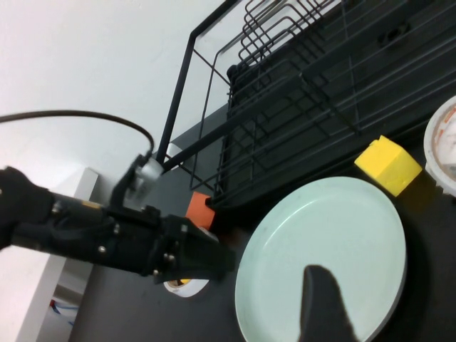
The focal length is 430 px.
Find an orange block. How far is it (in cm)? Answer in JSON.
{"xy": [199, 209], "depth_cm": 58.5}
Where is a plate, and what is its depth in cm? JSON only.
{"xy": [320, 249], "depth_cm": 43.6}
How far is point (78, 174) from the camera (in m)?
1.01
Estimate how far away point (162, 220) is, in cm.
44.3
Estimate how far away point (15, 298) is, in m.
0.88
